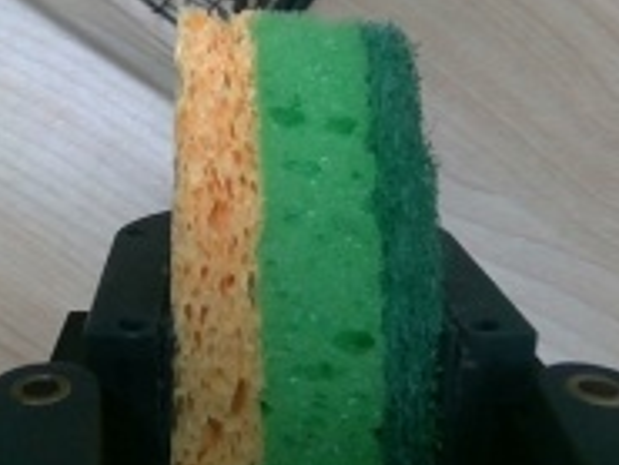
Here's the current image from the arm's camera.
From the camera, how far is the point at (617, 155)?
A) 233 millimeters B) 459 millimeters

A

From where this photo was taken, how far away is the point at (95, 403)?
A) 38 millimeters B) 120 millimeters C) 68 millimeters

C

For this image, is the point at (403, 88) less than 42 millimeters away from the camera?
A) No B) Yes

A

the point at (299, 459) further than 90 millimeters from cam
A) Yes B) No

B

Could you estimate how far the point at (316, 306) is from the camera?
A) 72 millimeters B) 41 millimeters

A

Find the depth of the point at (617, 356).
A) 224 millimeters B) 444 millimeters C) 877 millimeters D) 113 millimeters

A

